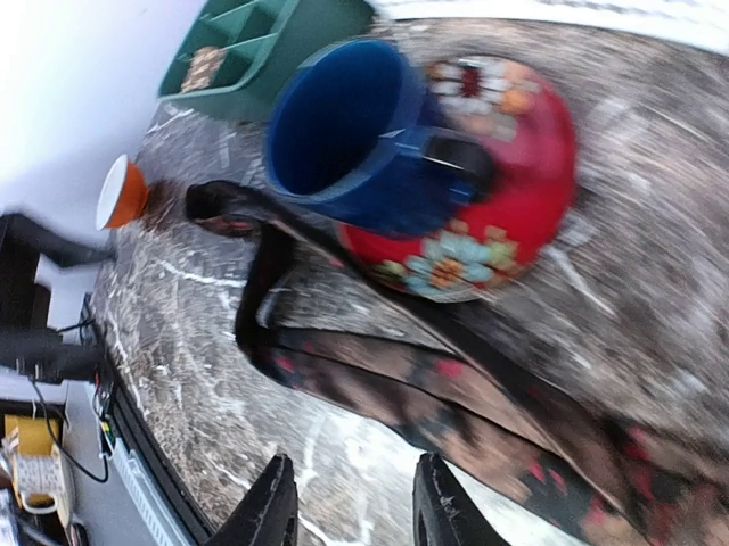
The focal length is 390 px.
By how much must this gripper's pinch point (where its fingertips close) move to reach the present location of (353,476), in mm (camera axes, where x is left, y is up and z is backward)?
(0, -78, -133)

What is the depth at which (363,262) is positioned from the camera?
0.233 m

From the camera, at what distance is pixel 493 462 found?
0.558 feet

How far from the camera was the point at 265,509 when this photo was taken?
0.069m

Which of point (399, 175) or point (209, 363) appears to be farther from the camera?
point (209, 363)

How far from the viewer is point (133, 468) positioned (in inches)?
16.02

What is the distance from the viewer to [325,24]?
10.40 inches

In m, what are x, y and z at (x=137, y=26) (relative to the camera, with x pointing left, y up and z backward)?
(0.415, 0.474, -0.565)

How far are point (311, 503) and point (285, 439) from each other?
0.052 m

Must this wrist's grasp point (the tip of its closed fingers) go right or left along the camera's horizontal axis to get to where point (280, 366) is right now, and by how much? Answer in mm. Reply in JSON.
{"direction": "left", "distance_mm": 51}

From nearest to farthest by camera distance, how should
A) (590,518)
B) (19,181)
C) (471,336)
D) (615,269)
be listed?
(590,518)
(615,269)
(471,336)
(19,181)

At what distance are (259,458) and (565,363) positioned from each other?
0.235 m

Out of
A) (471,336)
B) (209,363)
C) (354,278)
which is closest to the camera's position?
(471,336)

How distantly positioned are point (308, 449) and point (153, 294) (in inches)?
12.30

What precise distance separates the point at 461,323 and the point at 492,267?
0.036 m

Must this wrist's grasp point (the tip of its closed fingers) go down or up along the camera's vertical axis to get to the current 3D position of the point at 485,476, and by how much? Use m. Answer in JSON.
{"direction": "down", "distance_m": 0.050}

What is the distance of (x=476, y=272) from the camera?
0.195 metres

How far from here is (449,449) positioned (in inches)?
7.32

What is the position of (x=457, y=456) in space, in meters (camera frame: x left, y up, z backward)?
(-0.054, -0.095, -0.182)

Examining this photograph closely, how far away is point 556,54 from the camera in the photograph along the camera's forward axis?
0.644ft

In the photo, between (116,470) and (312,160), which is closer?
(312,160)

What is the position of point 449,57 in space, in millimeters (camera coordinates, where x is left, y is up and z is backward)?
(-69, 156, -246)

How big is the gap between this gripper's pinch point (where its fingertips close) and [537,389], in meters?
0.114

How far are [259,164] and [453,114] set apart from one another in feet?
0.662

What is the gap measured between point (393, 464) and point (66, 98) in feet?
2.503

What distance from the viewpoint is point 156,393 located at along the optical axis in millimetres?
402

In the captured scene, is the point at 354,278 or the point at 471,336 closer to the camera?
the point at 471,336
